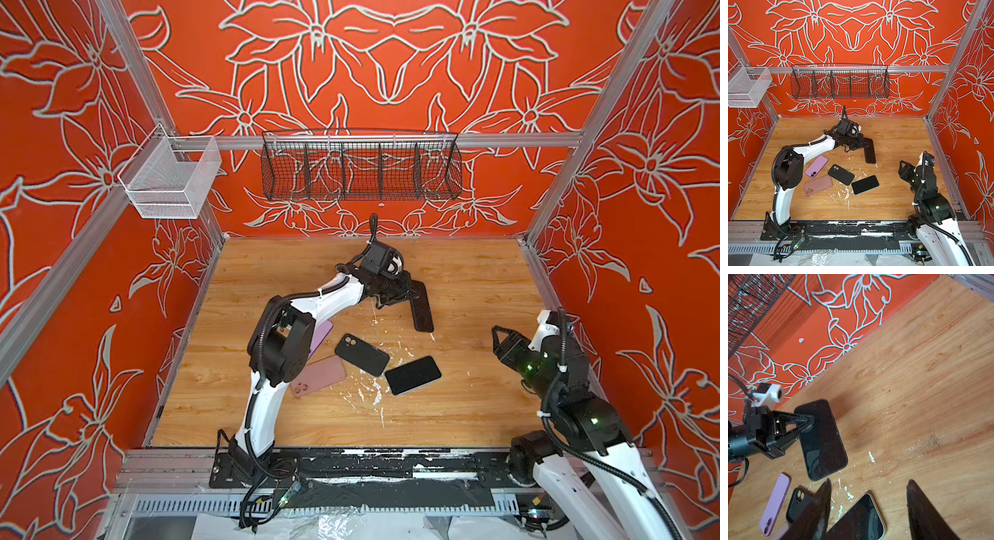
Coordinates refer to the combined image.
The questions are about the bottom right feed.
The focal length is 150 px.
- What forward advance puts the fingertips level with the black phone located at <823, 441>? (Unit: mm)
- 169 millimetres
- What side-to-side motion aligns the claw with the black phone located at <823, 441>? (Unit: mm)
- 86 millimetres to the left
